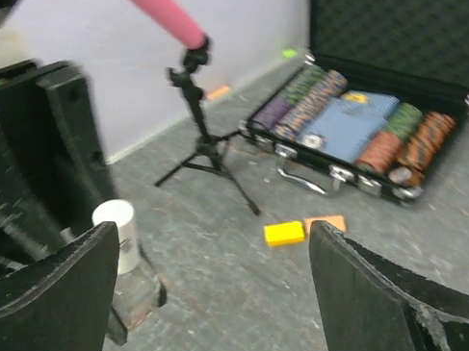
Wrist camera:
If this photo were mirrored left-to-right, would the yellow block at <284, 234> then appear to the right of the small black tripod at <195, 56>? no
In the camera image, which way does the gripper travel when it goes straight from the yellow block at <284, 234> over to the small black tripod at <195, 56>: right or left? left
